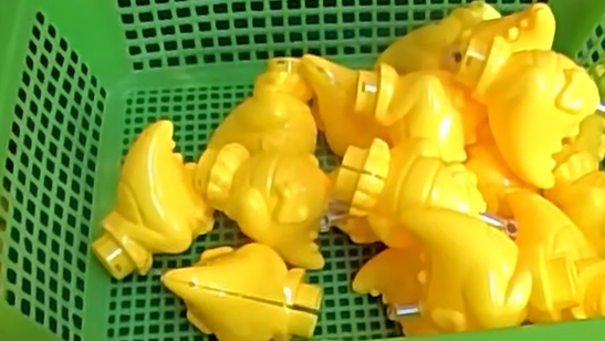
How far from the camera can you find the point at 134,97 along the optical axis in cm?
49.7

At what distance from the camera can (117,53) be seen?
1.603ft

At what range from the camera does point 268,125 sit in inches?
17.02

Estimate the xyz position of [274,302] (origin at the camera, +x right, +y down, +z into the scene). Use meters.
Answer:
(-0.013, 0.062, 0.382)

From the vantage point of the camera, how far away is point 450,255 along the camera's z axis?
33.5cm

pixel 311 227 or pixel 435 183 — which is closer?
pixel 435 183

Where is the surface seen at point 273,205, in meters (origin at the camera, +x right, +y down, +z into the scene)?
(-0.013, 0.017, 0.390)

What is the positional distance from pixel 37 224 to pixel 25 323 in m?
0.053

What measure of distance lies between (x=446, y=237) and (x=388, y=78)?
0.332 ft

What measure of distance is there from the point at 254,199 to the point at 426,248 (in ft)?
0.301

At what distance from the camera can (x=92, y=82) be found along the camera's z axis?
18.40 inches

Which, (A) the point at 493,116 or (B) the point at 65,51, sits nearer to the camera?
(A) the point at 493,116

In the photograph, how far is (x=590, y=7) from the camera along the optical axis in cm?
47.7

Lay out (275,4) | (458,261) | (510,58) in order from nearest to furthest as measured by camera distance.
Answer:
(458,261)
(510,58)
(275,4)

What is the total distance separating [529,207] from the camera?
1.273ft

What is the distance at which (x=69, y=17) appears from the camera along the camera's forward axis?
0.466 m

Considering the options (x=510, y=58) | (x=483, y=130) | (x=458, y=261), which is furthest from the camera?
(x=483, y=130)

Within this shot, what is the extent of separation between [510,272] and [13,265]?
0.215 m

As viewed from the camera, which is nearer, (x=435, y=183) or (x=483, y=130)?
(x=435, y=183)

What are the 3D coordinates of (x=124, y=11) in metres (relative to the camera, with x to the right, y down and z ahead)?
(-0.101, -0.090, 0.472)

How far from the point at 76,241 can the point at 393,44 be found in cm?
21.3

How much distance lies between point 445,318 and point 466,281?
0.020 meters

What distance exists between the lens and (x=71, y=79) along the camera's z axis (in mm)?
450
